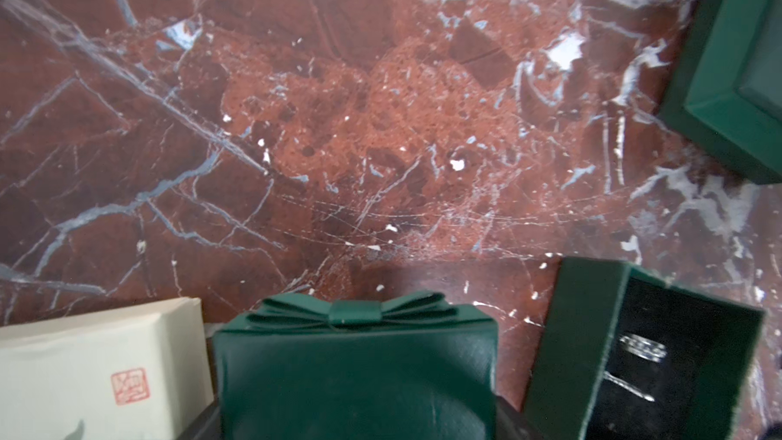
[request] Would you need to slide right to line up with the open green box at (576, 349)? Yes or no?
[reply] Yes
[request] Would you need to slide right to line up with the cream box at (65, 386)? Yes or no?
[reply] No
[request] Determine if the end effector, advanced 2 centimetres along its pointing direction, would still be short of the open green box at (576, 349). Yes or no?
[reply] Yes
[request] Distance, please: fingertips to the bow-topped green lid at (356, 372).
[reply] Close to 2.5 centimetres.
